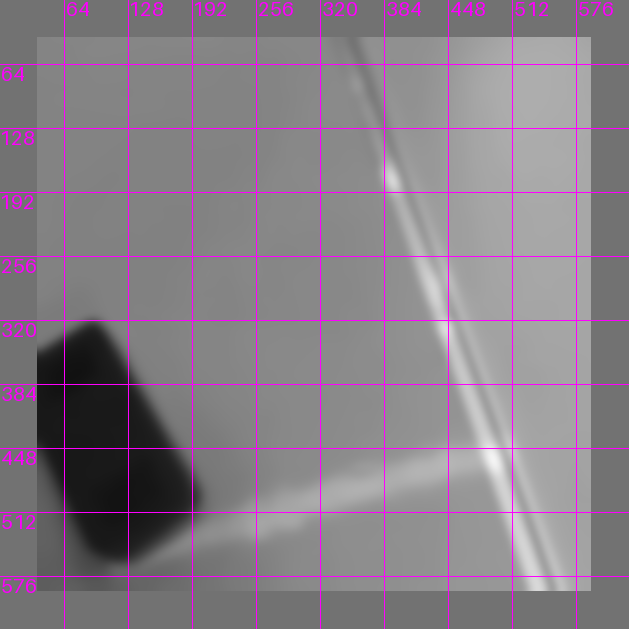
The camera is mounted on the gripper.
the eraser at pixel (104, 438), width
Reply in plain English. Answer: Maybe 2.2in.
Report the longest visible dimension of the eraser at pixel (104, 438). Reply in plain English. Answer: About 4.6in.
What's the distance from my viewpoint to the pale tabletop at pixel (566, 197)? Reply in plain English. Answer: It's about 17.9in away.
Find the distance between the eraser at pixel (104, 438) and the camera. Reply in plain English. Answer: Around 15.6in.
